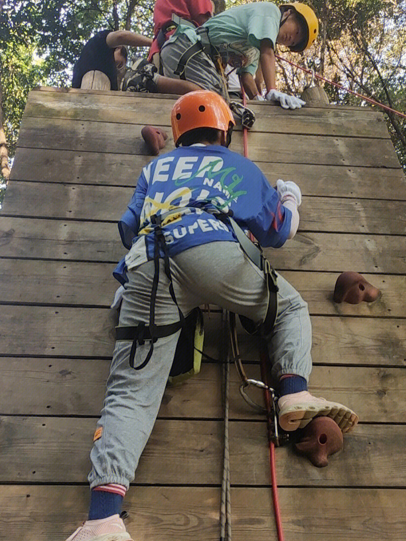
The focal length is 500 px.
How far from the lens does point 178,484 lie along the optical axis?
181cm

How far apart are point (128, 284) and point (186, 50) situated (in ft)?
8.56

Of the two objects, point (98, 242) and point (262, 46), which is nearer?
point (98, 242)

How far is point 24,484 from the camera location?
179 cm

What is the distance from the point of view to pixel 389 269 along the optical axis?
8.45 ft

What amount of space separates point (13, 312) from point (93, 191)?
0.88 meters

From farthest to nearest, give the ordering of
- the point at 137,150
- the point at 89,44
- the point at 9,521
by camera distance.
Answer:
1. the point at 89,44
2. the point at 137,150
3. the point at 9,521

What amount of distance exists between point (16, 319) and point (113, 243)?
0.62 metres

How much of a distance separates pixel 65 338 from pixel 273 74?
2655 mm

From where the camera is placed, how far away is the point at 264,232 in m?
2.21

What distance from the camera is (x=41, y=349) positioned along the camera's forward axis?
7.12 feet

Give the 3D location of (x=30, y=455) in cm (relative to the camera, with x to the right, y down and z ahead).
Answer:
(-64, 68, 186)

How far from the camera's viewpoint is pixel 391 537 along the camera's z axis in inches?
67.6

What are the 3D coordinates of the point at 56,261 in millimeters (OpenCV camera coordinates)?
(-730, -45, 2496)

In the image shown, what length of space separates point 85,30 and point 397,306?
8.85 meters

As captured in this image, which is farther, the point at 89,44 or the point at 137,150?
the point at 89,44

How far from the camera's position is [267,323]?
6.55ft

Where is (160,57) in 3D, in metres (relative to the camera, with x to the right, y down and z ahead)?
(-0.35, -1.77, 4.16)

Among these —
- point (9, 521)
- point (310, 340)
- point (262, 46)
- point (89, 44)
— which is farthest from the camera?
point (89, 44)

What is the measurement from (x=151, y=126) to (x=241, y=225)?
130 cm

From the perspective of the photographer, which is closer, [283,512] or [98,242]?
[283,512]

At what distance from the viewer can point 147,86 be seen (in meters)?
3.88

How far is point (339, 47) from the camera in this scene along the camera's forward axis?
10.6 meters
